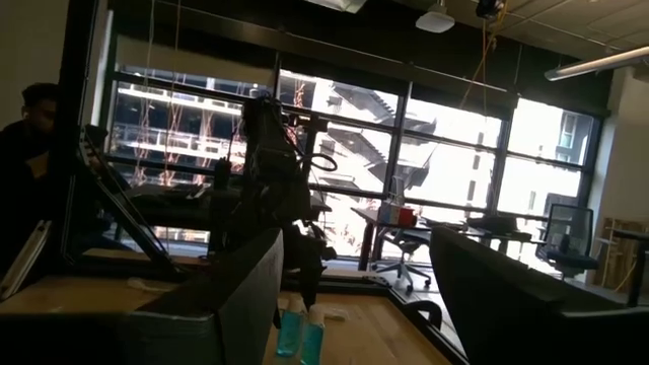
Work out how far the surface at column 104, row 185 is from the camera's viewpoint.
Roughly 0.667 m from the viewpoint.
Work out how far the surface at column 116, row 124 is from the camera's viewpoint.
Roughly 3.311 m from the viewpoint.
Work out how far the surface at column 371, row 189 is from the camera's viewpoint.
Roughly 3.955 m from the viewpoint.
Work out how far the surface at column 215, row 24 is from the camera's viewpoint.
Roughly 3.339 m from the viewpoint.
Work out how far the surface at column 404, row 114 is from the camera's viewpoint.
Roughly 4.019 m from the viewpoint.
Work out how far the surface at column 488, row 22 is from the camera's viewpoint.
Roughly 3.853 m from the viewpoint.
